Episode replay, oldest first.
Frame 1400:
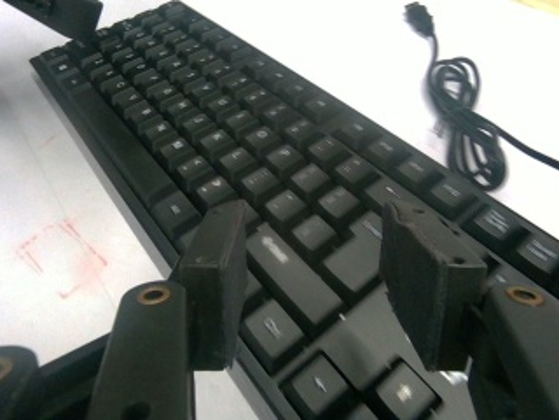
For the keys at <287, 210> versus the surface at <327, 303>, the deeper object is the keys at <287, 210>.
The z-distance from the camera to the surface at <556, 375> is 5.1 cm.
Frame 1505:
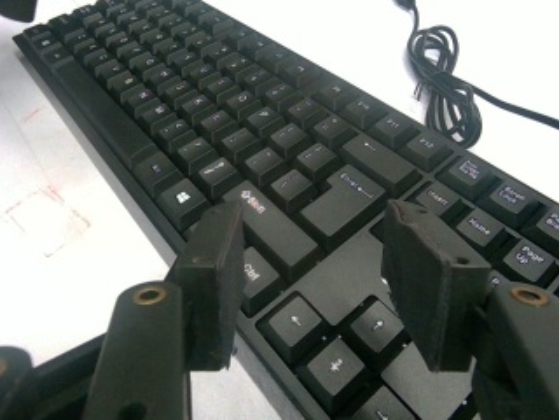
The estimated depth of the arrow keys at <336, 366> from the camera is 11.7 cm.
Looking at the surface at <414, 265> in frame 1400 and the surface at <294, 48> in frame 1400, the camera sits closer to the surface at <414, 265> in frame 1400.
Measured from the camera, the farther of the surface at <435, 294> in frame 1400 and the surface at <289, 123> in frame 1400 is the surface at <289, 123> in frame 1400.
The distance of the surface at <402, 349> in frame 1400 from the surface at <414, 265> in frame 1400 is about 6.2 cm.
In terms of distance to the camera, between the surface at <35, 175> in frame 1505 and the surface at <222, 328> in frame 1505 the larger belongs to the surface at <35, 175> in frame 1505.
